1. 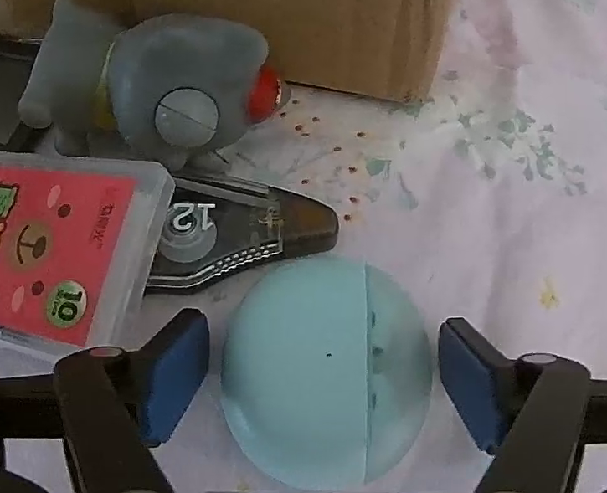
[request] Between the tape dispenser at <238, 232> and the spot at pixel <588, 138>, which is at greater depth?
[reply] Farther: the spot at pixel <588, 138>
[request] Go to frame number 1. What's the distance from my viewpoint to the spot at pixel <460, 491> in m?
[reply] About 0.144 m.
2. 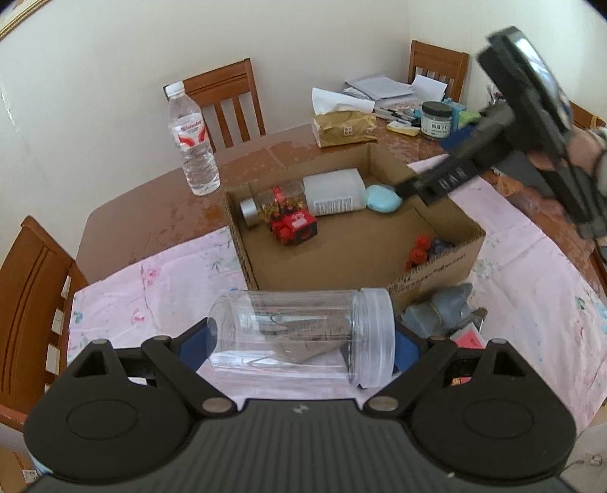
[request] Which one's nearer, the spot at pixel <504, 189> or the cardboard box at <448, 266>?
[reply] The cardboard box at <448, 266>, it seems.
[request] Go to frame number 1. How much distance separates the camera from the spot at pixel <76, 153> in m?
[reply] Close to 0.175 m.
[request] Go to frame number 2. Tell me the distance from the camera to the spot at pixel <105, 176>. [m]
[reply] 1.064 m from the camera.
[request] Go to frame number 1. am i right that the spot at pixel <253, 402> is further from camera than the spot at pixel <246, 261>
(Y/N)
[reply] N.
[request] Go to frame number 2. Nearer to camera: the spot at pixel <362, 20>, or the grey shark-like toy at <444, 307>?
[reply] The grey shark-like toy at <444, 307> is closer.
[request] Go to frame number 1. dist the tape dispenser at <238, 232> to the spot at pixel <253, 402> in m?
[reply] Around 0.056 m.
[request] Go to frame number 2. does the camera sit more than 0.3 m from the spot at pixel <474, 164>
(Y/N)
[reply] N.
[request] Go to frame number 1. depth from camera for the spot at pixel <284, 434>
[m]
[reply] Roughly 0.128 m from the viewpoint.
